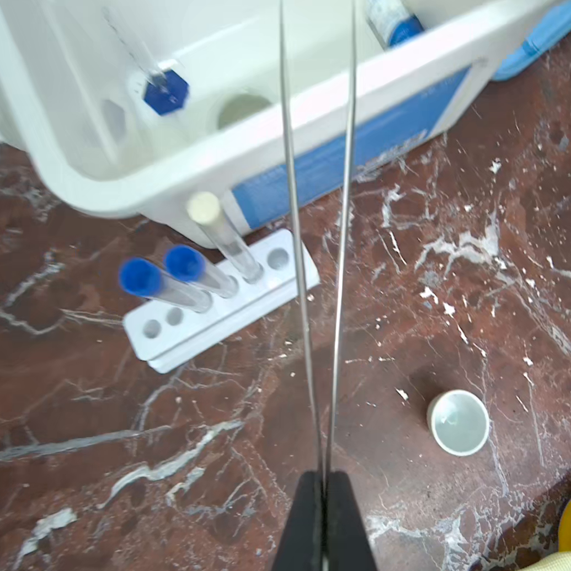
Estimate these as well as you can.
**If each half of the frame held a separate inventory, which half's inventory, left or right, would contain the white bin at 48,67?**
Left.

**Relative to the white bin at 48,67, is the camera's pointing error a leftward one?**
No.

